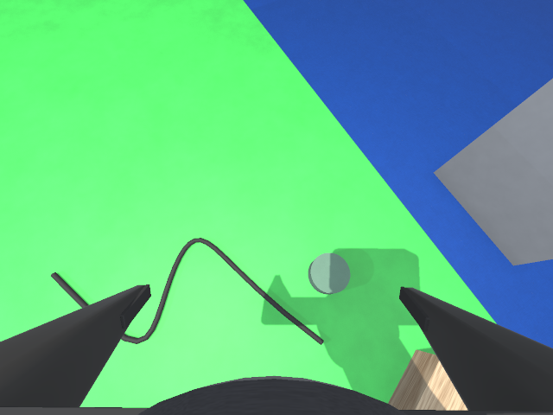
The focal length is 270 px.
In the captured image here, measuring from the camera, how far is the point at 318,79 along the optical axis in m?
1.342

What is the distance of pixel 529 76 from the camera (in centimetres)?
142.5

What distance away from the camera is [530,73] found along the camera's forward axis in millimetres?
1432

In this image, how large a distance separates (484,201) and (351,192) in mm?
952

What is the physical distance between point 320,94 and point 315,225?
1.123 m

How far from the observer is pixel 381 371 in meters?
0.303

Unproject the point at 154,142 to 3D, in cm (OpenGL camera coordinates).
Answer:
(-18.1, 9.7, -39.4)

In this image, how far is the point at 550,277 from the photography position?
1.043 metres

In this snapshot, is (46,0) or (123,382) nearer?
(123,382)

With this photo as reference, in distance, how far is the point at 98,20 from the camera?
18.75 inches

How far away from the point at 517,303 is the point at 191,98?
51.35 inches

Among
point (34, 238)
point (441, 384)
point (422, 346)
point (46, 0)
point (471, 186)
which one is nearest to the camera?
point (441, 384)

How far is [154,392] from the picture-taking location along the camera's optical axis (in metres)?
0.285

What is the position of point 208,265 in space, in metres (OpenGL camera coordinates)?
(-0.085, -0.073, -0.335)

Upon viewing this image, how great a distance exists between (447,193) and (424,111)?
434mm

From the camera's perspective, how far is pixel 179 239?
0.345 meters

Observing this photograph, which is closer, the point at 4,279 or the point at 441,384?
the point at 441,384
